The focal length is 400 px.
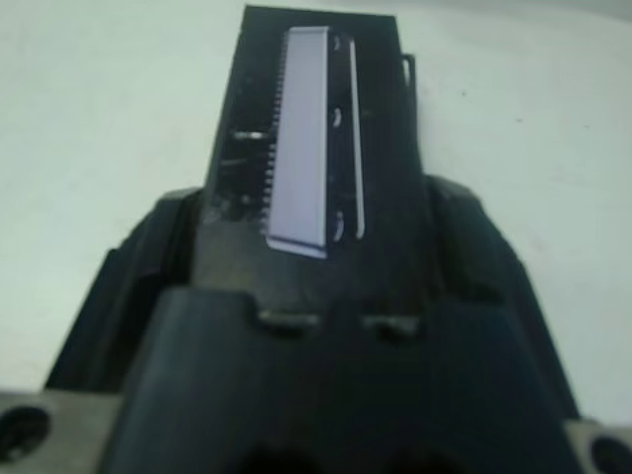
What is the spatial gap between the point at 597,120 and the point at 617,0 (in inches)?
6.26

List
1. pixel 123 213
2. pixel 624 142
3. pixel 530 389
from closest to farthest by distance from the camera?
pixel 530 389, pixel 123 213, pixel 624 142

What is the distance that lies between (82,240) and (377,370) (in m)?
0.132

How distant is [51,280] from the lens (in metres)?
0.134

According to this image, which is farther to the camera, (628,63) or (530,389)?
(628,63)

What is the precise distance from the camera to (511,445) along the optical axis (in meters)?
0.045

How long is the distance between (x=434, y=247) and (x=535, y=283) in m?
0.088

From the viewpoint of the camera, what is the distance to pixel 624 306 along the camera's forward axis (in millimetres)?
152

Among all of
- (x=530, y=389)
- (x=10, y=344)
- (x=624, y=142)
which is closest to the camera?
(x=530, y=389)

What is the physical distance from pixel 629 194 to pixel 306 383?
202mm

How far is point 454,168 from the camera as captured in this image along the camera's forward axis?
0.600 feet

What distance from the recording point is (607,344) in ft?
0.471

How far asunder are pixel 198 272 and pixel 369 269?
0.036m

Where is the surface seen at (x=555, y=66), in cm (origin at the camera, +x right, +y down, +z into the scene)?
(14.2, -10.1, 23.5)

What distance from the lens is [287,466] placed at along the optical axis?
0.043 metres

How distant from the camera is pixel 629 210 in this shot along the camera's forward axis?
17.8 centimetres

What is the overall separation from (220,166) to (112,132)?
10.1 cm

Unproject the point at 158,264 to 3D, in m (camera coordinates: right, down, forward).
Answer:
(-0.031, 0.005, 0.077)

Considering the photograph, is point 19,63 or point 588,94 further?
point 588,94

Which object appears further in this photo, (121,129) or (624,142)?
(624,142)

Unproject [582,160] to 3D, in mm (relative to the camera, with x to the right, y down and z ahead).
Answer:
(129, -37, 193)

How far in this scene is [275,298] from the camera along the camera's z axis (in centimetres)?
8.1

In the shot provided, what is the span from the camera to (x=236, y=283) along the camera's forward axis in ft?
0.272
